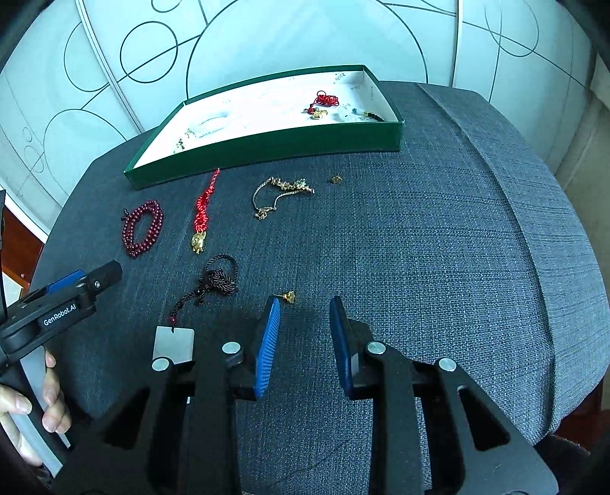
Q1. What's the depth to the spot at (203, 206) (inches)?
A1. 7.7 inches.

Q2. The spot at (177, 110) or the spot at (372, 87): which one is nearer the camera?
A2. The spot at (372, 87).

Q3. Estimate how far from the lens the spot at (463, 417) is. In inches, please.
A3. 1.6 inches.

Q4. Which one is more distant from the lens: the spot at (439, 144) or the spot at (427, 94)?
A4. The spot at (427, 94).

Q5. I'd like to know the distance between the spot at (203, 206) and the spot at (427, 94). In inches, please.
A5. 14.4 inches.

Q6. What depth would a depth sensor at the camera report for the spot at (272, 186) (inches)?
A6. 8.1 inches.

